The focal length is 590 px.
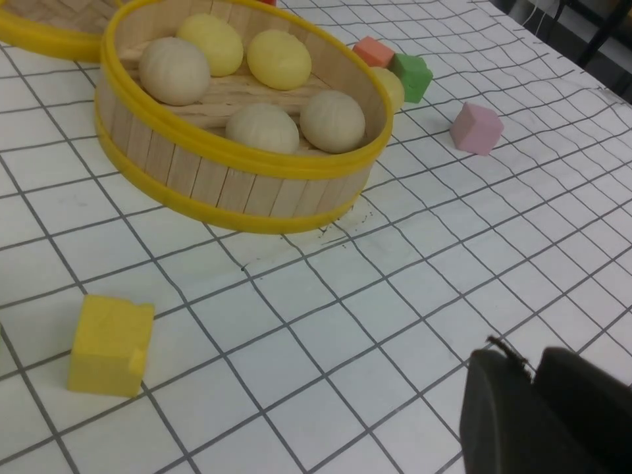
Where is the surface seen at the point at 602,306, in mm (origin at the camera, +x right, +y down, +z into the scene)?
(232, 56, 493)

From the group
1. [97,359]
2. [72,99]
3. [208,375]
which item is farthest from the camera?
[72,99]

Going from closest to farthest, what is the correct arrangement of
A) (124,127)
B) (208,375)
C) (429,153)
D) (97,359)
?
1. (97,359)
2. (208,375)
3. (124,127)
4. (429,153)

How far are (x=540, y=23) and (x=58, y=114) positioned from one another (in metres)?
1.176

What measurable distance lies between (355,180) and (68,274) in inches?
8.03

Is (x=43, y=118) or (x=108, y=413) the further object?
(x=43, y=118)

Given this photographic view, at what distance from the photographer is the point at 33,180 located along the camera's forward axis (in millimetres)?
372

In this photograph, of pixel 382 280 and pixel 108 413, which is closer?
pixel 108 413

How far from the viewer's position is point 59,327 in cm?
30.7

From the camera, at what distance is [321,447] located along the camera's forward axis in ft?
1.018

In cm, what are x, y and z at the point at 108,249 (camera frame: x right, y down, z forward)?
(-12.5, 0.8, 35.4)

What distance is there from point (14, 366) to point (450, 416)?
0.789 feet

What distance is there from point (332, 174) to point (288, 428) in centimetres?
16.9

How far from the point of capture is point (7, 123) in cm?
39.8

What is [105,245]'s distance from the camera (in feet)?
1.167

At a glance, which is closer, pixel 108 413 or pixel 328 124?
pixel 108 413

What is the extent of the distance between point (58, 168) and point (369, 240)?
224 mm

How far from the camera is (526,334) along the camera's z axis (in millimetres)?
434

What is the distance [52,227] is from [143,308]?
0.335 feet

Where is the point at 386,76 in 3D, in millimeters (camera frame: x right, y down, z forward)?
(68, -155, 581)

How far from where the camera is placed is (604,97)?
0.872 meters

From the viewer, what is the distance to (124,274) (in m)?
0.346

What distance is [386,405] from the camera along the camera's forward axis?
344mm
